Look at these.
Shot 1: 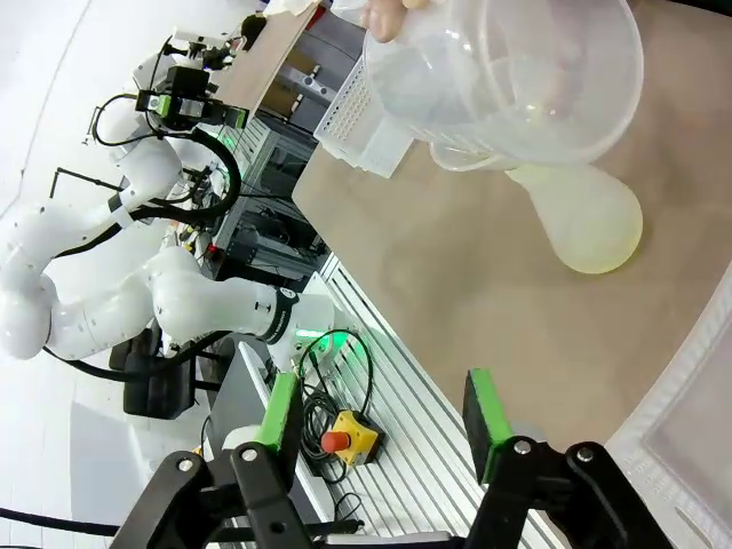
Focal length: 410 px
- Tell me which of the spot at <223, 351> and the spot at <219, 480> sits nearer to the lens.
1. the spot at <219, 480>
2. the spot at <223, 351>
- 1
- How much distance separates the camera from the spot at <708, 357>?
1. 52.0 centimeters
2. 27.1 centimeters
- 2
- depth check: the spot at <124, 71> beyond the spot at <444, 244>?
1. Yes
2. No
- 1
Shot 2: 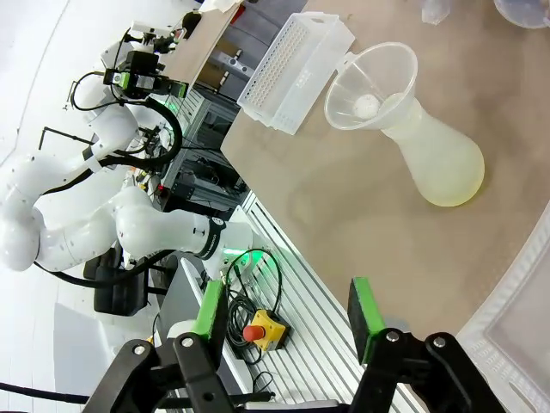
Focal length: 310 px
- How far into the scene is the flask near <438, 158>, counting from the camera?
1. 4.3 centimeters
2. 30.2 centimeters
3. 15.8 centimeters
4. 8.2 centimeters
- 2
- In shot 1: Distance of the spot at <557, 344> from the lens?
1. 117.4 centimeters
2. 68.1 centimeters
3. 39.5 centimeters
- 3
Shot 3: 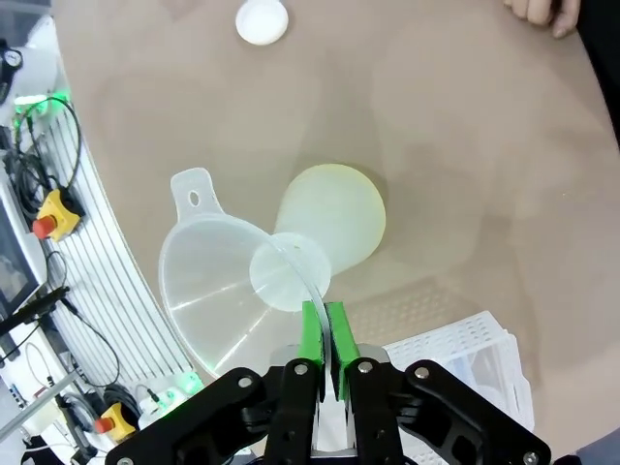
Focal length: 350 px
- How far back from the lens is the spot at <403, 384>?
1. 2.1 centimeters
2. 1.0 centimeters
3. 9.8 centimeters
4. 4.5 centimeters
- 3
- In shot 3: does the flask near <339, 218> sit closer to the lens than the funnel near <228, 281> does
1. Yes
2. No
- 2
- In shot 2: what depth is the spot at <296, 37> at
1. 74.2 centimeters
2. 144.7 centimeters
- 1
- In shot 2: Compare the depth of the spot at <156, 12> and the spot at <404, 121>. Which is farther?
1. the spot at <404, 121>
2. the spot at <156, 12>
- 2
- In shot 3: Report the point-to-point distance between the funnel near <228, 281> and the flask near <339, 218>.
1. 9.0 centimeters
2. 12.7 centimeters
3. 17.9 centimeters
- 3
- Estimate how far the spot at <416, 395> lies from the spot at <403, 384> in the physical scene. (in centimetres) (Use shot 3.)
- 0.6 centimeters
